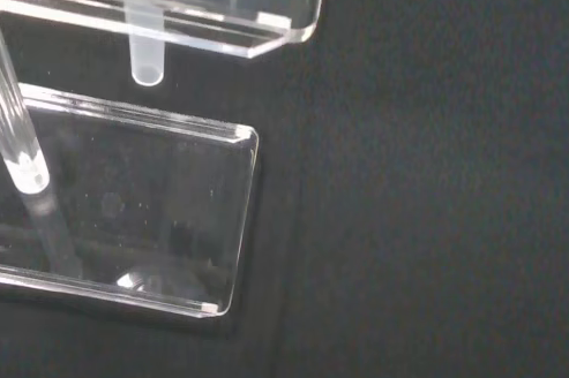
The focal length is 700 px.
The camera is 30.2 cm above the table.
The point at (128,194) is 0.0 cm above the table.
